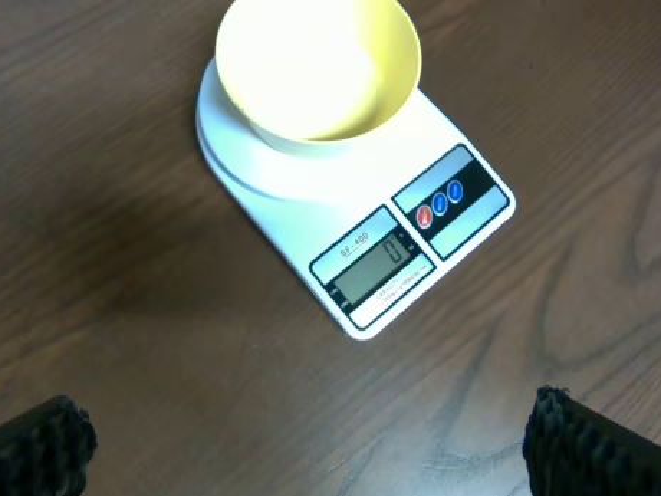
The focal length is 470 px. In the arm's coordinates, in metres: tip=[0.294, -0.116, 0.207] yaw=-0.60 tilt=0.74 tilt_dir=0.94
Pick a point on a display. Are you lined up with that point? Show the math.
Display: at (388, 253)
Going straight down, the gripper lands at: (299, 404)
Error right in the image ≈ 0.056 m
Error up in the image ≈ 0.095 m
Image right, in the arm's axes = (cos(yaw), sin(yaw)) = (cos(-0.60), sin(-0.60)) = (0.825, -0.565)
Image up, in the arm's axes = (-sin(yaw), cos(yaw)) = (0.565, 0.825)
Move = error right × image right + error up × image up = 0.056 × (0.825, -0.565) + 0.095 × (0.565, 0.825) = (0.100, 0.047) m
New position = tip + move = (0.294, -0.116) + (0.100, 0.047) = (0.394, -0.069) m
Length of the move = √(0.100² + 0.047²) = 0.110 m
Lined up (within 0.02 m)? 0.110 ≥ 0.02, so no
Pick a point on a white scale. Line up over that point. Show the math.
White scale: at (372, 214)
Going straight down, the gripper lands at: (299, 404)
Error right in the image ≈ 0.046 m
Error up in the image ≈ 0.120 m
Image right, in the arm's axes = (cos(yaw), sin(yaw)) = (cos(-0.60), sin(-0.60)) = (0.825, -0.565)
Image up, in the arm's axes = (-sin(yaw), cos(yaw)) = (0.565, 0.825)
Move = error right × image right + error up × image up = 0.046 × (0.825, -0.565) + 0.120 × (0.565, 0.825) = (0.106, 0.073) m
New position = tip + move = (0.294, -0.116) + (0.106, 0.073) = (0.400, -0.043) m
Length of the move = √(0.106² + 0.073²) = 0.129 m
Lined up already (within 0.02 m)? 0.129 ≥ 0.02, so no
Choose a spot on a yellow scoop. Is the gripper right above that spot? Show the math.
Yellow scoop: at (318, 58)
Going straight down, the gripper lands at: (299, 404)
Error right in the image ≈ 0.009 m
Error up in the image ≈ 0.223 m
Image right, in the arm's axes = (cos(yaw), sin(yaw)) = (cos(-0.60), sin(-0.60)) = (0.825, -0.565)
Image up, in the arm's axes = (-sin(yaw), cos(yaw)) = (0.565, 0.825)
Move = error right × image right + error up × image up = 0.009 × (0.825, -0.565) + 0.223 × (0.565, 0.825) = (0.133, 0.179) m
New position = tip + move = (0.294, -0.116) + (0.133, 0.179) = (0.427, 0.063) m
Length of the move = √(0.133² + 0.179²) = 0.223 m
Lined up (within 0.02 m)? 0.223 ≥ 0.02, so no
